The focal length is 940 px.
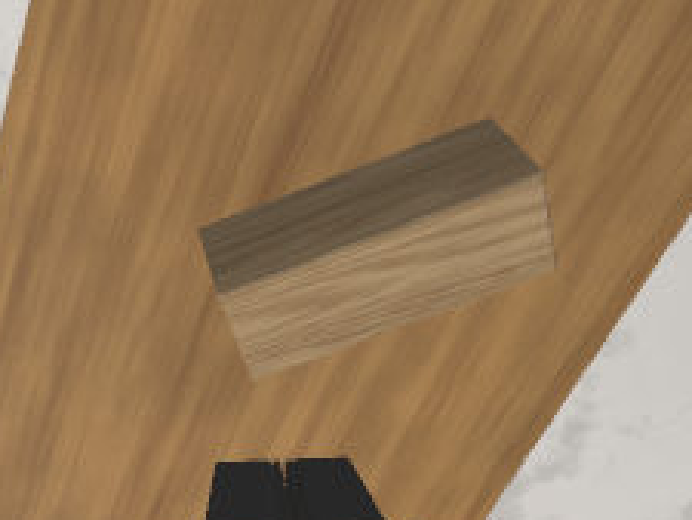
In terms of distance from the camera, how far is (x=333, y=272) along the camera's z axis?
0.282 m

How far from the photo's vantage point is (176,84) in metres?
0.280

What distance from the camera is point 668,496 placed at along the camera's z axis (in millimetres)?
451

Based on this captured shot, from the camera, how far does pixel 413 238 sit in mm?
283

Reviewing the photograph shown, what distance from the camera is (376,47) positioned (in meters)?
0.294

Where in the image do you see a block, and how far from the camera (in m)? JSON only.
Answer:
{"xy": [379, 247], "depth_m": 0.282}

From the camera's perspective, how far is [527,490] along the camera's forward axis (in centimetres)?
42.4

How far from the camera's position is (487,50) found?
305mm
